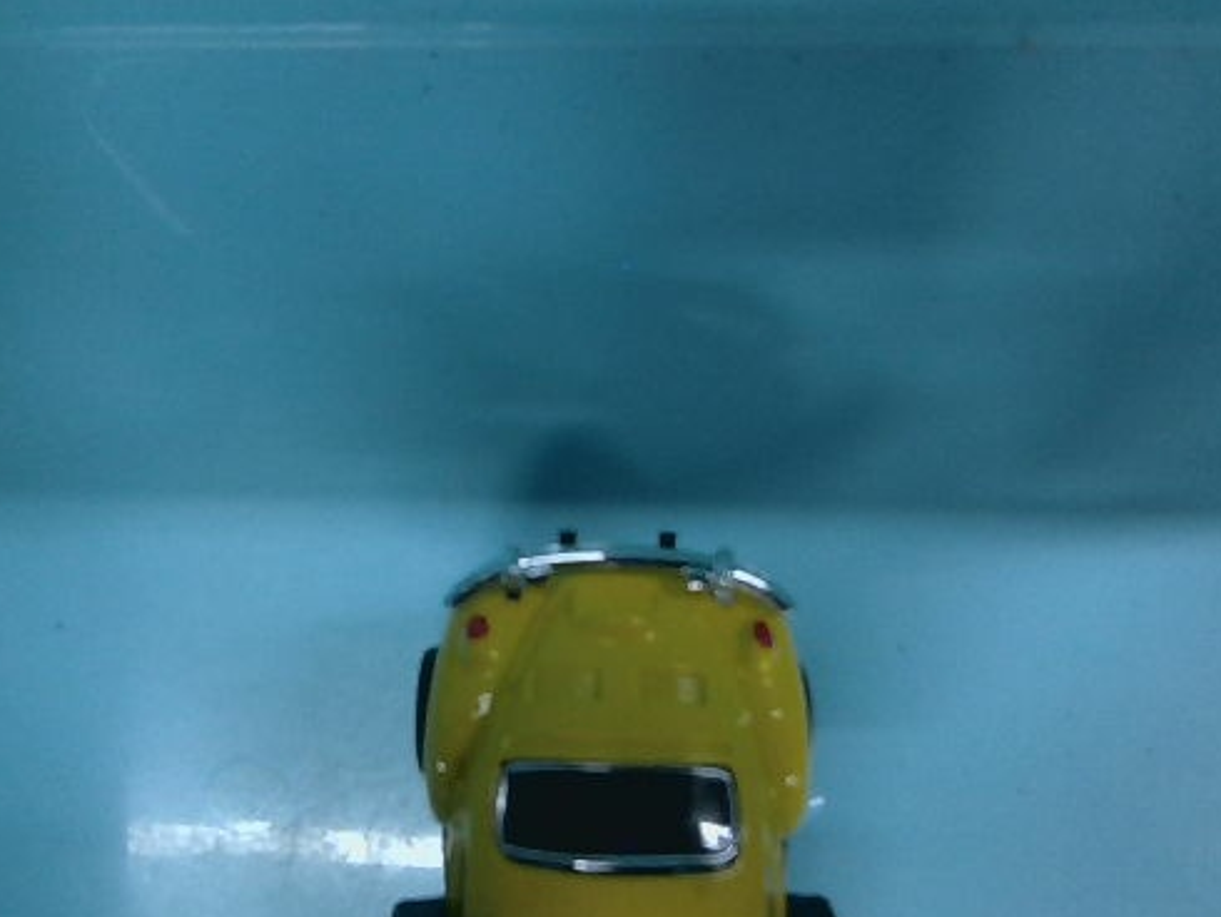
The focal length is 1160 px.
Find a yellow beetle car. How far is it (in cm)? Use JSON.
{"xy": [614, 703], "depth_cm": 12.5}
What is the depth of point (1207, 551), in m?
0.167
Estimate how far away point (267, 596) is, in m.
0.177
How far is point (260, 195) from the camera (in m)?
0.156
